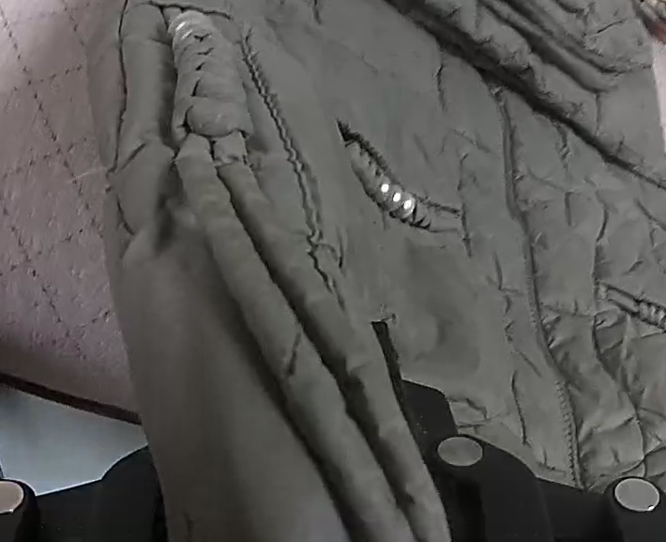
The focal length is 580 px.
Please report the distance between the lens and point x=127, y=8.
17.6 cm
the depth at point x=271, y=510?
7.0 cm
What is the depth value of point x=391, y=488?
7.5 cm
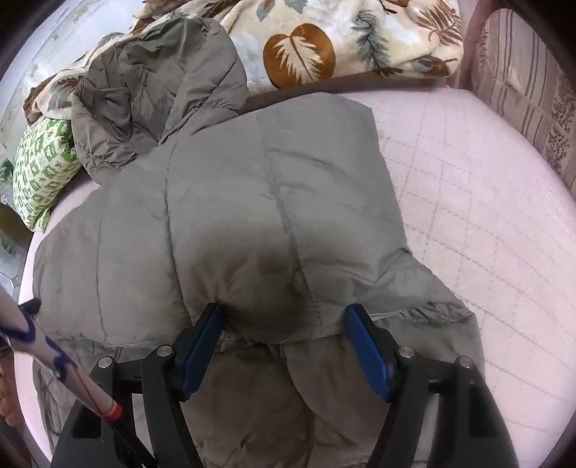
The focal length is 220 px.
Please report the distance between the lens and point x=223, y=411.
9.6 cm
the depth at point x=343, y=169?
11.3 cm
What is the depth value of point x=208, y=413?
9.6 cm
